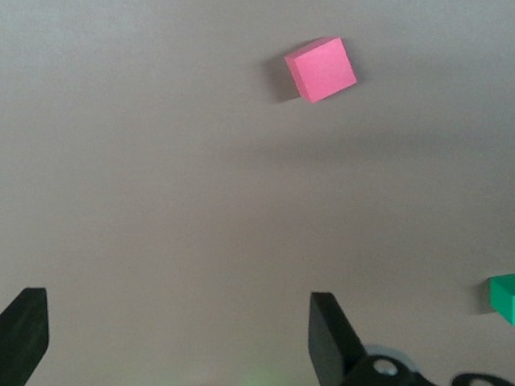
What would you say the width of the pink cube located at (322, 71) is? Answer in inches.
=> The pink cube located at (322, 71) measures 2.6 inches across.
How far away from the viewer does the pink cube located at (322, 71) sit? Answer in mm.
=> The camera is separated from the pink cube located at (322, 71) by 528 millimetres.
